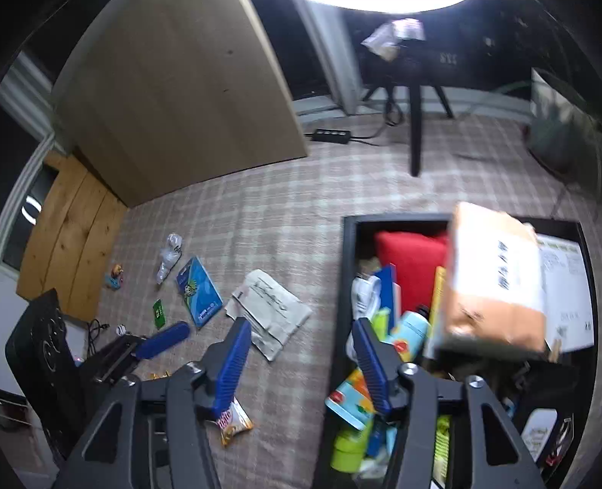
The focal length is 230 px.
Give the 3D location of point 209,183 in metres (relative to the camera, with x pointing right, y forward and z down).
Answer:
(-0.184, 0.438, -0.124)

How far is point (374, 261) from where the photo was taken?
0.245 m

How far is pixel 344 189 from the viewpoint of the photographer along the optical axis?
1.042 feet

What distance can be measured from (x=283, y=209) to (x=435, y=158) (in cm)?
24.1

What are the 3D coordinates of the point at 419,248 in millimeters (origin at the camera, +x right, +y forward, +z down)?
(110, 200, 2)

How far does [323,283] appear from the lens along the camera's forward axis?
269mm

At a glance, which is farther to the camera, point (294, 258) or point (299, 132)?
point (299, 132)

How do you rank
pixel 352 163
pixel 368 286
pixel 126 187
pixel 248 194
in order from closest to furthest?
pixel 368 286 < pixel 352 163 < pixel 248 194 < pixel 126 187

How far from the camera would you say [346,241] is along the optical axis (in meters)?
0.230

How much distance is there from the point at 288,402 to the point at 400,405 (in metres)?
0.208

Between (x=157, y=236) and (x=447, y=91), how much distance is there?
26.28 inches

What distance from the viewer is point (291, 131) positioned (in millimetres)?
336

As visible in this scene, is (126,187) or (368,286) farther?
(126,187)

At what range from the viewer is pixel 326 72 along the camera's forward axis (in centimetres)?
33.1

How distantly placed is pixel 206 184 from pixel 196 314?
264mm

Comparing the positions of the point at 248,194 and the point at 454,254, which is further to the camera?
the point at 248,194

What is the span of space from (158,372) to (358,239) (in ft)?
1.212

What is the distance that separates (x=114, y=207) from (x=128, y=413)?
2.333 ft

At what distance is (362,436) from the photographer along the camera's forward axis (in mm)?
138

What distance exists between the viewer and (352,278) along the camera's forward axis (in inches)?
8.34

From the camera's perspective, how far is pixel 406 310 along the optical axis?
0.619 feet

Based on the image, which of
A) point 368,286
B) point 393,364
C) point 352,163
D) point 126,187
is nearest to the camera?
point 393,364

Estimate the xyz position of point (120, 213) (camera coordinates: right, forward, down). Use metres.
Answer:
(-0.535, 0.542, -0.104)
